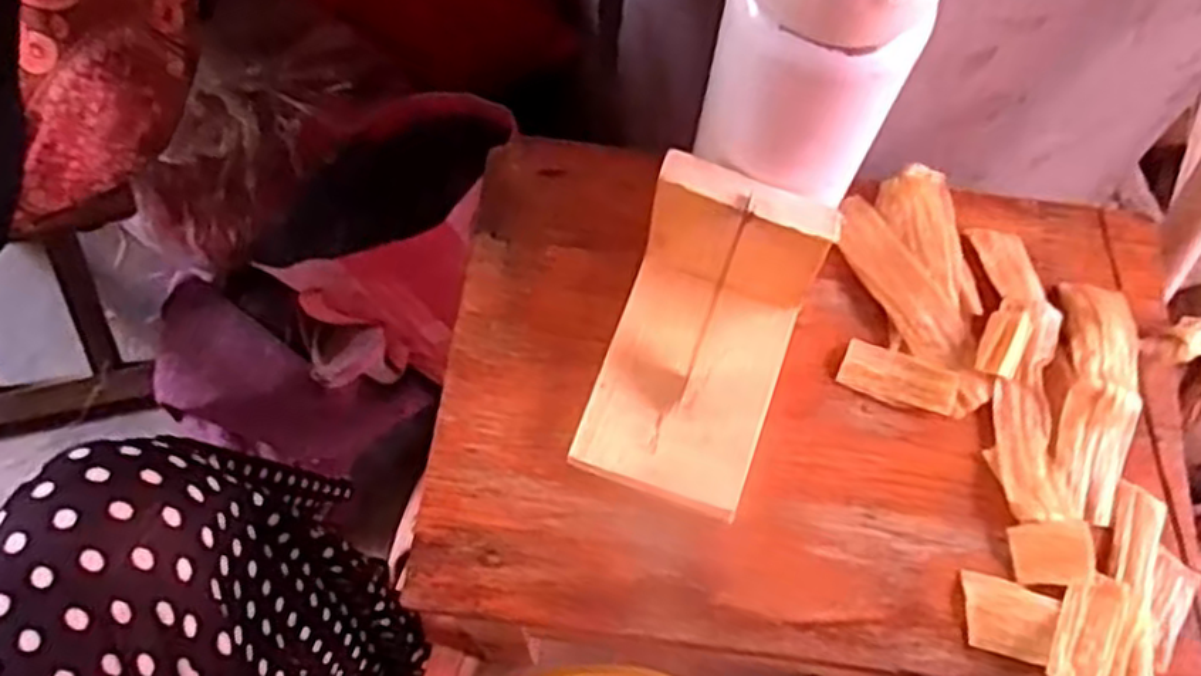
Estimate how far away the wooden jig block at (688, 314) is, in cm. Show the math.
Opposite edges: (758, 182), (640, 490)
Actual size ≈ 13.9 cm
Size in pixels = √((758 - 640)² + (490 - 182)²) = 330 px
Focal length ≈ 950 px
Depth = focal length · actual size / size in pixels = 950 · 13.9 / 330 = 40.0 cm
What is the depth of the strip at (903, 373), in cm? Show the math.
Opposite edges: (841, 361), (987, 401)
Actual size ≈ 7.0 cm
Size in pixels = √((987 - 841)² + (401 - 361)²) = 151 px
Depth = focal length · actual size / size in pixels = 950 · 7.0 / 151 = 44.0 cm
